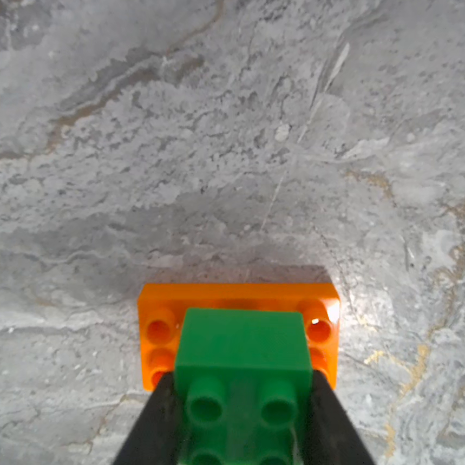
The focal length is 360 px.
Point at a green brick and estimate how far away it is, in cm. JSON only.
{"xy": [244, 362], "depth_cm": 8.2}
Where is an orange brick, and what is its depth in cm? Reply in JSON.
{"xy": [165, 299], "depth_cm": 11.2}
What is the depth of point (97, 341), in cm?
12.7
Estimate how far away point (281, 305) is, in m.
0.11
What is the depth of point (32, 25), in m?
0.11
